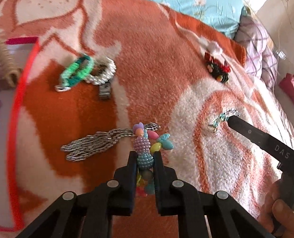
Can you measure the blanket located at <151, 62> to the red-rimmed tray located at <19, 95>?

249 mm

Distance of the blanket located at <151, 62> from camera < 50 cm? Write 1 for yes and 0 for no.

1

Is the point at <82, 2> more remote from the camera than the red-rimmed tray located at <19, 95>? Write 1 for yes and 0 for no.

1

